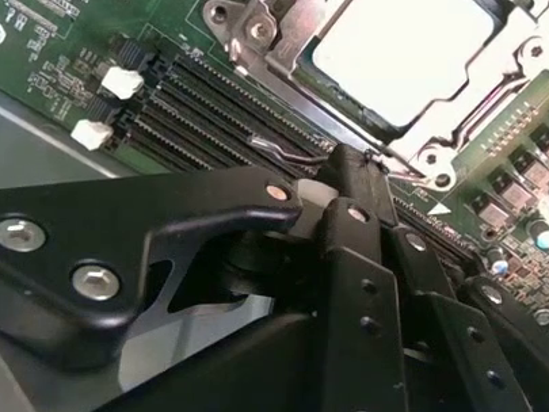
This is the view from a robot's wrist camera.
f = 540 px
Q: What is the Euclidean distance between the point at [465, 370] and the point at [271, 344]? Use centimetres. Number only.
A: 3.0
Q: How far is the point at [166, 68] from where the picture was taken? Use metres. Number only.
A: 0.164
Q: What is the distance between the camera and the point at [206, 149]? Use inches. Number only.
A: 7.3
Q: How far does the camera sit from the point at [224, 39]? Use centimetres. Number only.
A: 16.8
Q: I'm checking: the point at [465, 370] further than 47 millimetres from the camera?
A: yep
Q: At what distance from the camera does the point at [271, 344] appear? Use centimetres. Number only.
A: 8.0
